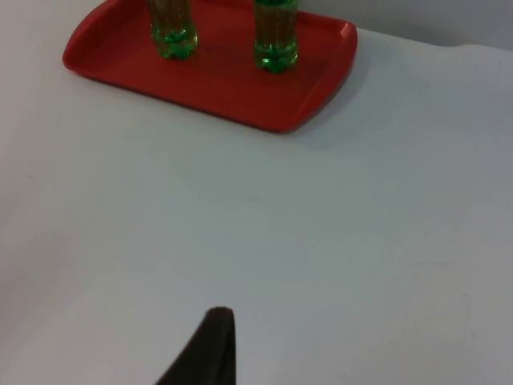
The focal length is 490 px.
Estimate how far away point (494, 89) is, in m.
0.629
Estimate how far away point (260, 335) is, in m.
0.418
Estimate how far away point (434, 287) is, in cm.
44.4
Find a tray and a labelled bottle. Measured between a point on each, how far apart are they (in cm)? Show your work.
Tray: pixel (218, 82), depth ≈ 64.6 cm
Labelled bottle: pixel (173, 30), depth ≈ 65.3 cm
Gap across the image ≈ 9.2 cm
Depth gap = 65.3 − 64.6 = 0.7 cm
Distance = √(gap across the image² + depth gap²) = √(9.2² + 0.7²) = 9.2 cm
